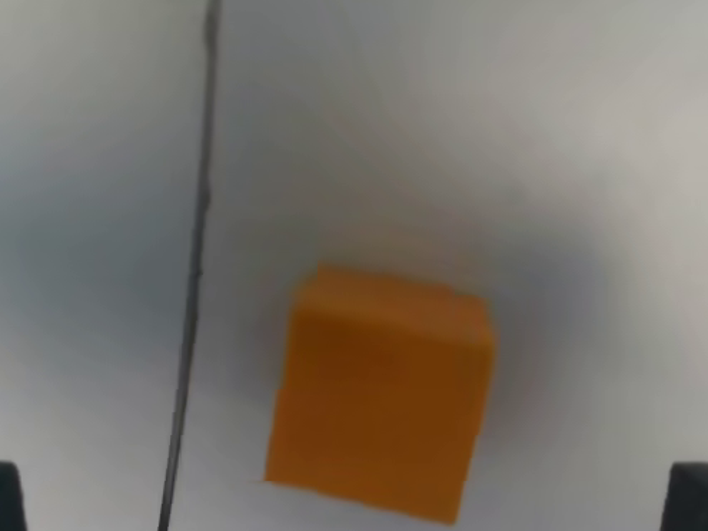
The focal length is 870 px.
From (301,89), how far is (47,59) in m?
0.07

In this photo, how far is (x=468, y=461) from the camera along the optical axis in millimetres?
190

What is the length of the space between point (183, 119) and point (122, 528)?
0.12m

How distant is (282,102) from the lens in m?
0.21

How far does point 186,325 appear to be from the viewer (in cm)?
23.1

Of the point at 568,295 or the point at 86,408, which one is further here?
the point at 86,408

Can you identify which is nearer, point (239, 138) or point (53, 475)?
point (239, 138)

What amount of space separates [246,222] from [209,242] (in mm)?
12

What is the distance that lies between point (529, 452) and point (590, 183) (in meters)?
0.07

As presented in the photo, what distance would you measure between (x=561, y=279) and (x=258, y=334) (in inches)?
3.09

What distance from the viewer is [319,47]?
8.08 inches

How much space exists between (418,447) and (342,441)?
1.6cm

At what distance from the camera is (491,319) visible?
219 mm

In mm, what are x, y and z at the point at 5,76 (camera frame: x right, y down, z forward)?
(-88, -48, 219)

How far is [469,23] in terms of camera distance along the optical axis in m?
0.20

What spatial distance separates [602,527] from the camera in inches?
9.02

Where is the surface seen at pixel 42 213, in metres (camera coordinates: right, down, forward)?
(-0.083, -0.014, 0.228)

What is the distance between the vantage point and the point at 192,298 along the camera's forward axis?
0.23m

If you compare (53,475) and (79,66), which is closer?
(79,66)

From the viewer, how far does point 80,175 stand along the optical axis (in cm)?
22.3

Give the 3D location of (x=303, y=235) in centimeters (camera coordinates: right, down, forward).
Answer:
(-1.3, -0.8, 22.0)
